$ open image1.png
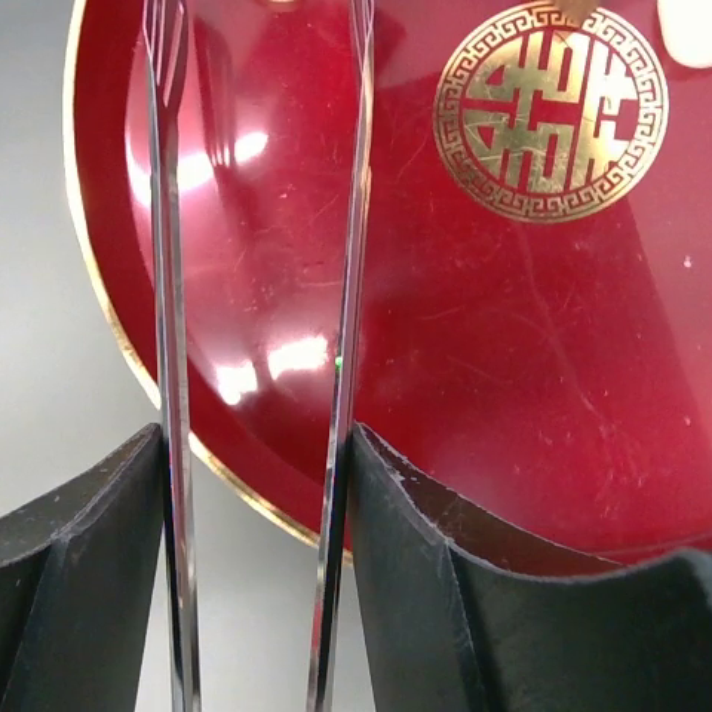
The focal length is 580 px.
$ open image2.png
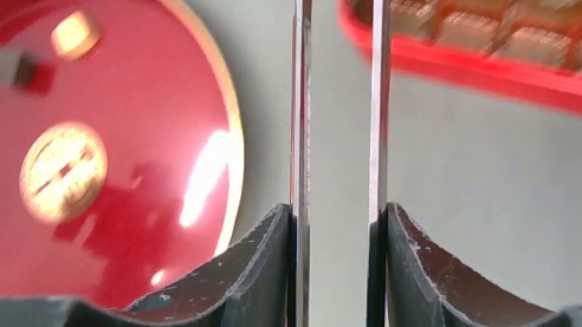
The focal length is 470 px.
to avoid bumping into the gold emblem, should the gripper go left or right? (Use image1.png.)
left
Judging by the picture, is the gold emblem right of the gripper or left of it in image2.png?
left
